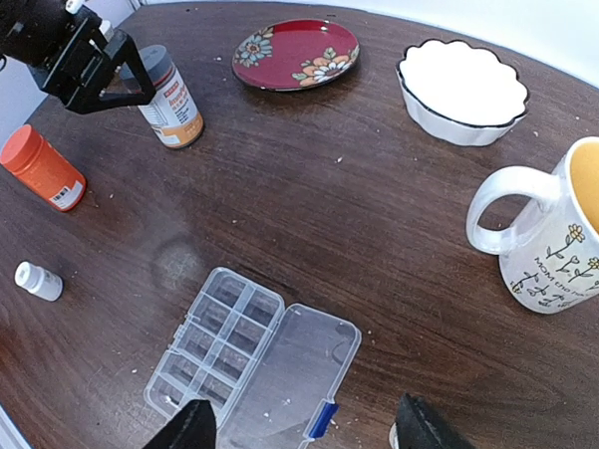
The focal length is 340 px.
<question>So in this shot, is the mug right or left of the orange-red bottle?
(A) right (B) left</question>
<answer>A</answer>
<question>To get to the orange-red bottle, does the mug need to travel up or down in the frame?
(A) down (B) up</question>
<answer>B</answer>
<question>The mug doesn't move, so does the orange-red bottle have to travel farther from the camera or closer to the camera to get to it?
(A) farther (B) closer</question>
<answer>B</answer>
